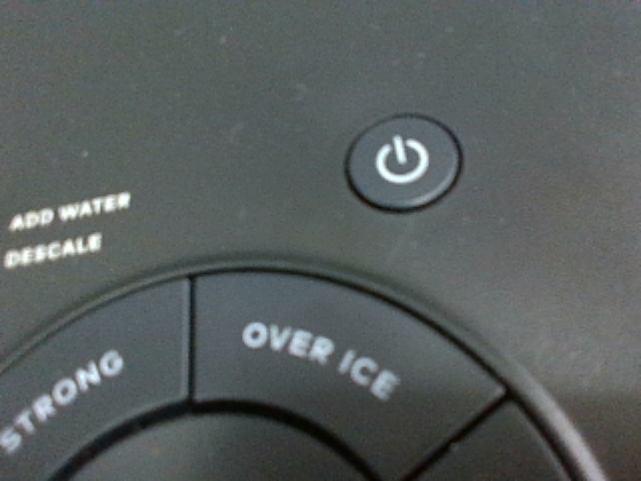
I want to know how far point (617, 293) is from the camera. Answer in meters. Tell me briefly.
=> Approximately 0.055 m.
What distance separates point (489, 111) from the camera in meters? Tell me briefly.
=> Depth: 0.067 m.
What's the camera's distance to point (7, 261) in meters? Tell me briefly.
=> 0.070 m or so.
How far away from the viewer does point (201, 79) sit in meters? Tell me briefly.
=> Somewhere near 0.077 m.
How far into the scene is point (463, 69), counting from the camera in meters? Answer in a sentence.
=> Its depth is about 0.070 m.
